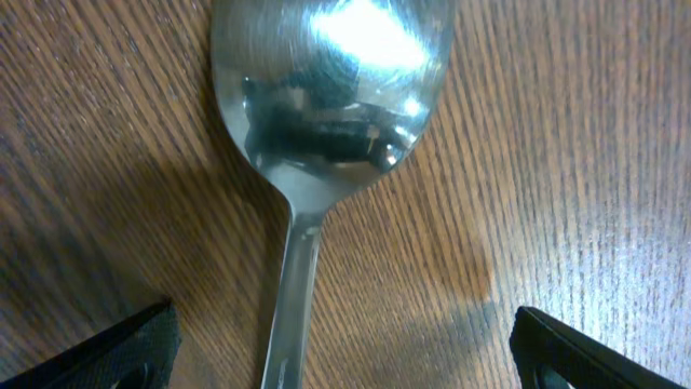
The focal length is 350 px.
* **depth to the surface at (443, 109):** 0.080 metres.
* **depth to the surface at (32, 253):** 0.086 metres.
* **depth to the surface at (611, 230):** 0.096 metres.
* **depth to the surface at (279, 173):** 0.068 metres.
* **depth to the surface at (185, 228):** 0.086 metres.
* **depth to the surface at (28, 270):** 0.087 metres.
